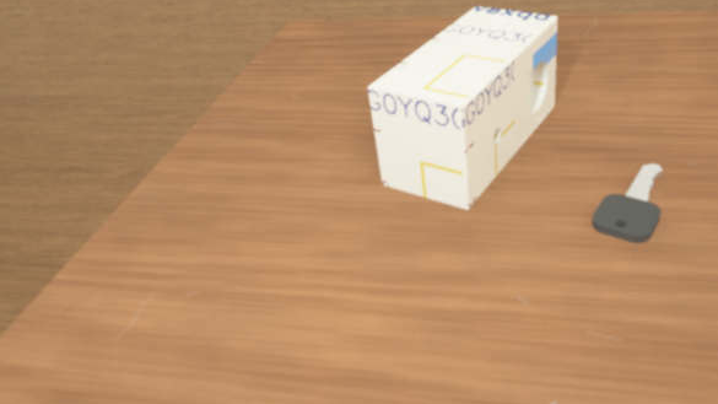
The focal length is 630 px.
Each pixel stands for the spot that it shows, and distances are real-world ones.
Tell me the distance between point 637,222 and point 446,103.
Around 3.2 inches.
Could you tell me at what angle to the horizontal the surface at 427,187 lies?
Around 90 deg.
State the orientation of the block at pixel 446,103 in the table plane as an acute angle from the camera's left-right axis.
Around 54 deg.
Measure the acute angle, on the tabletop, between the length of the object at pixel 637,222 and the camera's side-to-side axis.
Around 52 deg.
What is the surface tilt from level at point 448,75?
Around 0 deg.
